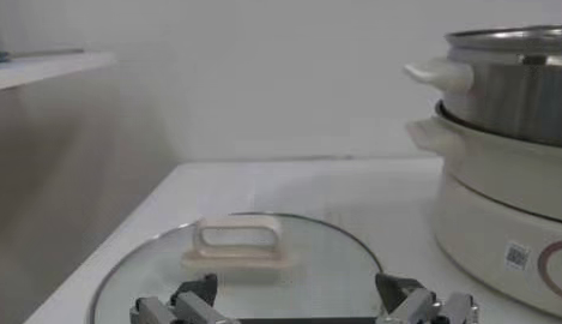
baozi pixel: Not found
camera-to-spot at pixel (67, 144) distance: 742 millimeters
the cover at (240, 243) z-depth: 378 millimeters
